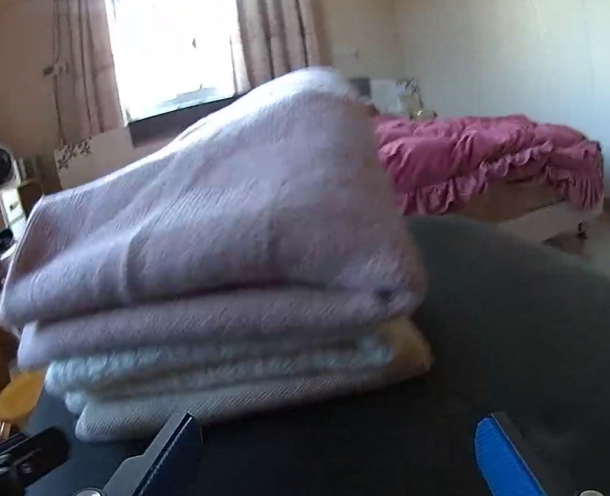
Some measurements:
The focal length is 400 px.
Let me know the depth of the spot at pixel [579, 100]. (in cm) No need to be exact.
approx. 192 cm
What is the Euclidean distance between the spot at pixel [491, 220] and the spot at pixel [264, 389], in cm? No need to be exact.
approx. 111 cm
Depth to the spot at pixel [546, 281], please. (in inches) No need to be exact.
approx. 12 in
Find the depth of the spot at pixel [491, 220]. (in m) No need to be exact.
approx. 1.14 m
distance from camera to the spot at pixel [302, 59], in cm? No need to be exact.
approx. 267 cm
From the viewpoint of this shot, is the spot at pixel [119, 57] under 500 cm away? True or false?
true
